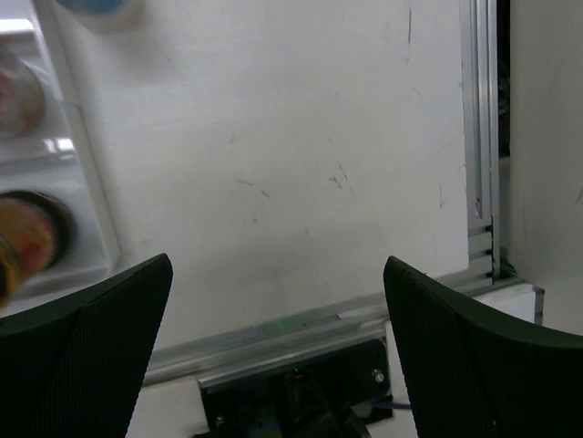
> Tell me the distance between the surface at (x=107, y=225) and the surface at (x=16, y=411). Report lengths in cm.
around 24.6cm
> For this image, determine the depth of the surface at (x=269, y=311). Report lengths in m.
around 0.359m
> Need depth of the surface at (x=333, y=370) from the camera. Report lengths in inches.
around 15.1in
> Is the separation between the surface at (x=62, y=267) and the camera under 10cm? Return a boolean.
false
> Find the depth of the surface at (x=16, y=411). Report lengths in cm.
around 7.0cm
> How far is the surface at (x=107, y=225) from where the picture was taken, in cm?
around 29.3cm
